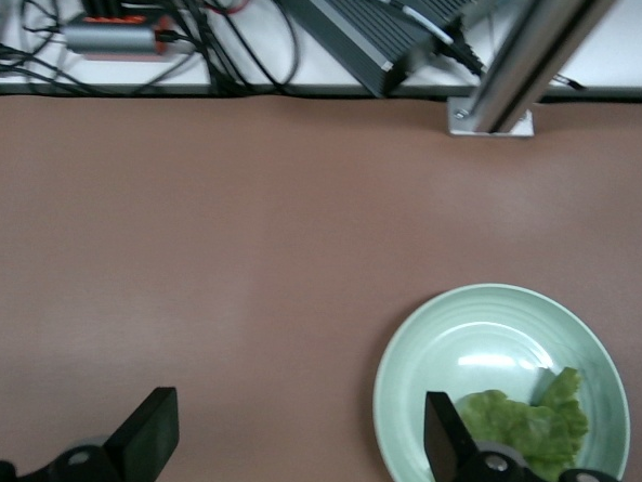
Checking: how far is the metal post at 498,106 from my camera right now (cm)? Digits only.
36.4
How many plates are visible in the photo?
There is one plate visible.
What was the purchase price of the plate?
The photo cannot show that.
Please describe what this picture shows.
A leafy green piece rests on a pale green plate on a brown surface, with black gripper fingers at the lower edge and cables, electronic equipment and a metal post along the top.
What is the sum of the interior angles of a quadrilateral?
360 degrees.
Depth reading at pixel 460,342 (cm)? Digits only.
35.3
